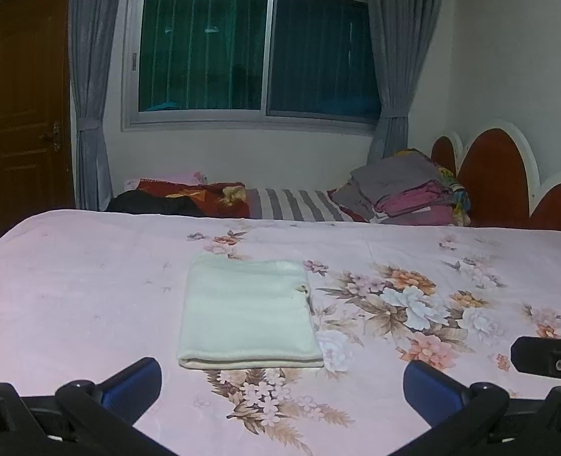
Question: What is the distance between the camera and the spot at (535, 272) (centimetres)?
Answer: about 77.6 centimeters

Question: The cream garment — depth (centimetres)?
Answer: about 52.3 centimeters

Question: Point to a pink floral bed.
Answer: (42, 294)

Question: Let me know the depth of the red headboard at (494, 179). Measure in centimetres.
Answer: about 171.4 centimeters

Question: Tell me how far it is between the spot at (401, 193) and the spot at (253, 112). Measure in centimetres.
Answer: about 105.8 centimeters

